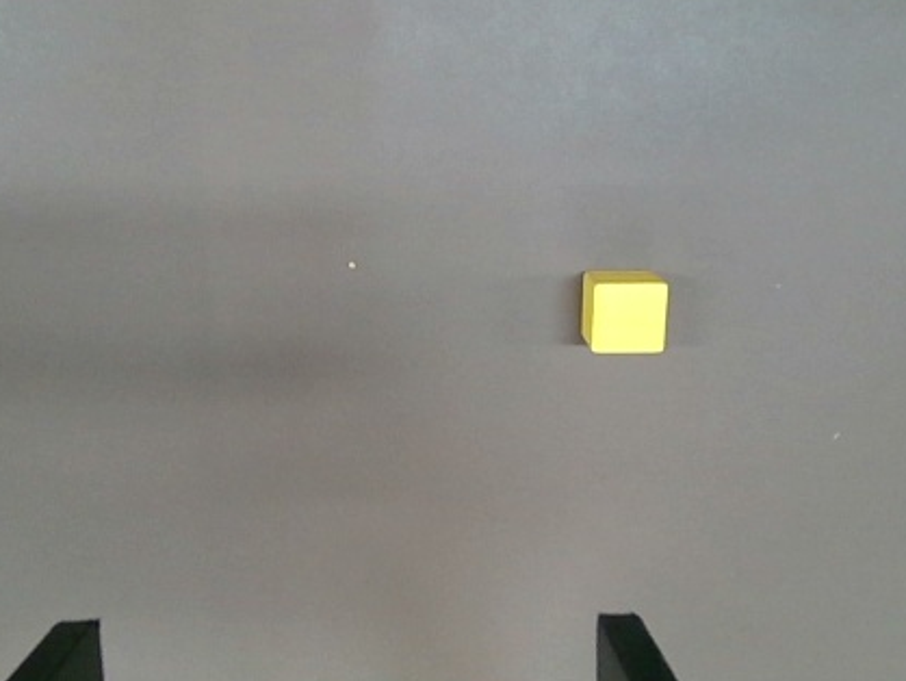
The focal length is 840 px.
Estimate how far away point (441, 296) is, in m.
0.621
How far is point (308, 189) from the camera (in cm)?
60.6
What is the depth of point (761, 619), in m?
0.676
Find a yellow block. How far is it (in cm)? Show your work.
Location: (625, 302)
Opposite edges: (584, 312), (666, 312)
Apparent size = 666 - 584 = 82 px
Real size ~ 5.5 cm
Distance from the camera = focal length * real size / apparent size = 840 * 5.5 / 82 = 56.3 cm
